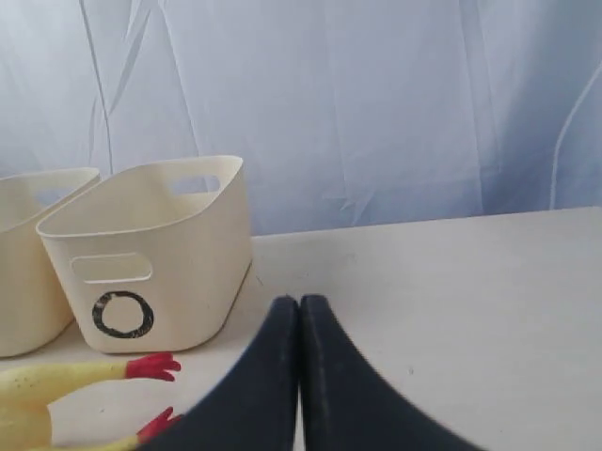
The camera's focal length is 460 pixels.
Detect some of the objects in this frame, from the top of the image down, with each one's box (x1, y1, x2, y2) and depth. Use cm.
- beige plastic basket: [38, 156, 251, 353], 45.2 cm
- beige plastic basket: [0, 168, 100, 357], 50.5 cm
- yellow rubber chicken: [0, 352, 182, 451], 34.3 cm

